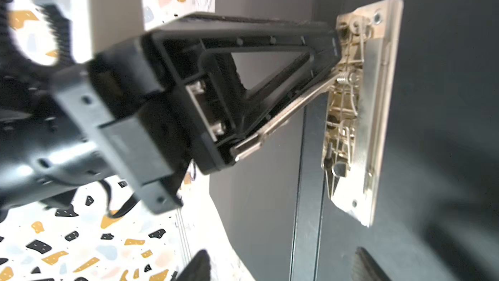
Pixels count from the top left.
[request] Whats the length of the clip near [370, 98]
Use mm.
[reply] ~99mm
